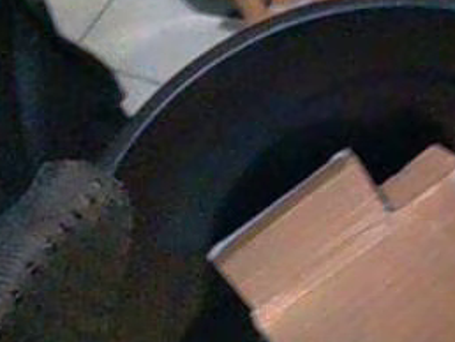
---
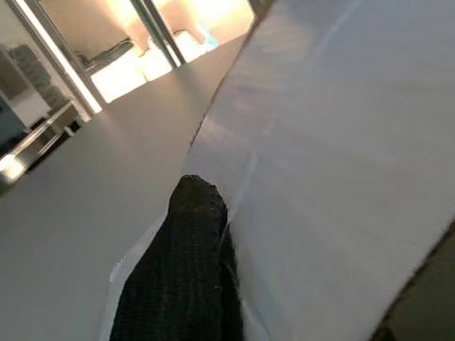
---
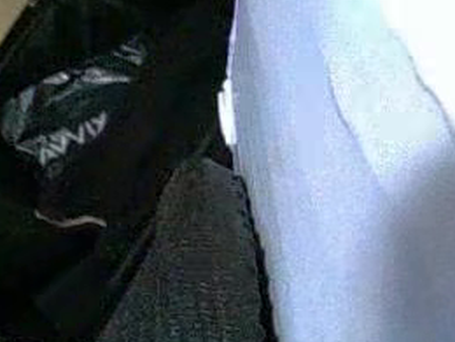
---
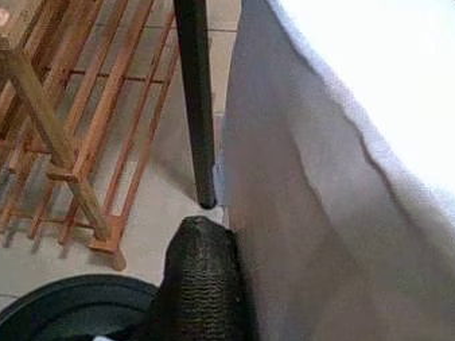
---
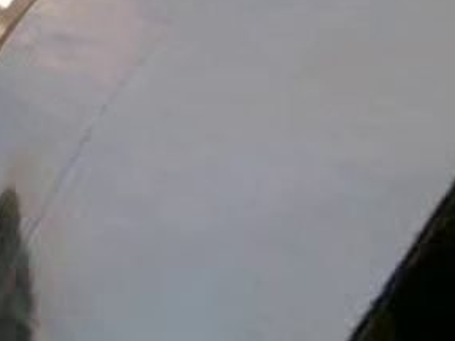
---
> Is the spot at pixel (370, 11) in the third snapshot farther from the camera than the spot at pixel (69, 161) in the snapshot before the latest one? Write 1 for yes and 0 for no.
0
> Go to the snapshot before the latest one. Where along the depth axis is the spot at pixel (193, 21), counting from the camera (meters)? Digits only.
0.487
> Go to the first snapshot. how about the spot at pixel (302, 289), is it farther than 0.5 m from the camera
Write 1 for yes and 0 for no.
0
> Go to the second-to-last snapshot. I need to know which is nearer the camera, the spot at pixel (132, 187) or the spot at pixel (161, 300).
spot at pixel (161, 300)
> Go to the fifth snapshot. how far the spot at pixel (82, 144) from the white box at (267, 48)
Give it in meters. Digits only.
0.034
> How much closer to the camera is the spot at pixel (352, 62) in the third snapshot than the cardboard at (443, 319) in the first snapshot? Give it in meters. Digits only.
0.286
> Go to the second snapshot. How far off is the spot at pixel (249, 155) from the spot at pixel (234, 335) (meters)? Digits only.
0.048
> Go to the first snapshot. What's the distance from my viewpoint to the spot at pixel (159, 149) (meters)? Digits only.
0.332
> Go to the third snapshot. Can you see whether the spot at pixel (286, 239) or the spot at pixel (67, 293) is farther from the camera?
spot at pixel (67, 293)
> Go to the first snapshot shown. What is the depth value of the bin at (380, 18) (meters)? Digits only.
0.309
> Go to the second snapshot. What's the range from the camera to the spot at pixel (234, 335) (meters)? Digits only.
0.066
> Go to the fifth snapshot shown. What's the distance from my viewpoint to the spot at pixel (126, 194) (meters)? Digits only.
0.084
